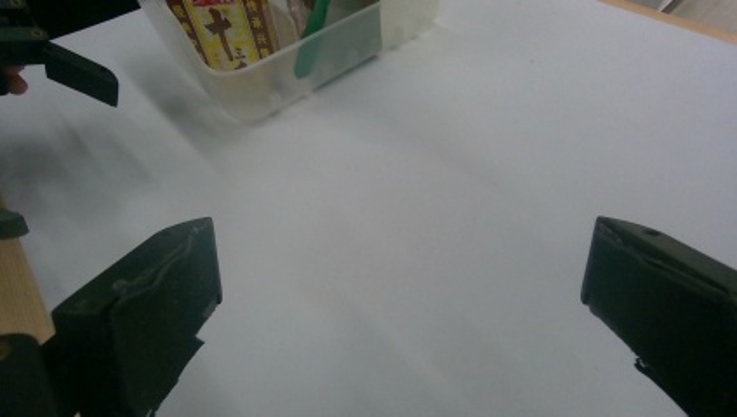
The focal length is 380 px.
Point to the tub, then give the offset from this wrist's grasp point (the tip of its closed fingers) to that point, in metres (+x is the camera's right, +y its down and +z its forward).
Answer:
[298, 52], offset (-0.057, -0.114, 0.148)

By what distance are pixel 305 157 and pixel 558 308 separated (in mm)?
180

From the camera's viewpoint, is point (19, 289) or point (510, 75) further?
point (510, 75)

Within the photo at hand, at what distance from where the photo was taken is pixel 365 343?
0.188m

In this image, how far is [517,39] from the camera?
1.098 feet

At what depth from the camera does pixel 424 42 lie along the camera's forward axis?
0.338 m

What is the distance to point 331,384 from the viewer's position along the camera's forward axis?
0.177 metres

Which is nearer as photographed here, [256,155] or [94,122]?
[256,155]

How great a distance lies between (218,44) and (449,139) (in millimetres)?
173

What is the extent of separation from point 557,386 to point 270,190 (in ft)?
0.631

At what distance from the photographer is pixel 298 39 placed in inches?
10.29

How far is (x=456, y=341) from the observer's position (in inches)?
7.29

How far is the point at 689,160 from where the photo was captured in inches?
9.51

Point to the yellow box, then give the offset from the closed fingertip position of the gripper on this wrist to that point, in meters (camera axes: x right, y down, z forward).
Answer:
(219, 26), offset (-0.107, -0.127, 0.137)

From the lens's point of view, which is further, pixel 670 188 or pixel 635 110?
pixel 635 110

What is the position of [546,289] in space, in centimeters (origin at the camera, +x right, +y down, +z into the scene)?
(9.4, 4.3, 19.7)

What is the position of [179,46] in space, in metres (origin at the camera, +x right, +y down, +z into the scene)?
(-0.127, -0.110, 0.255)

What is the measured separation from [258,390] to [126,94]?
0.275 m

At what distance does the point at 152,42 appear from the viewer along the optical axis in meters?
0.363
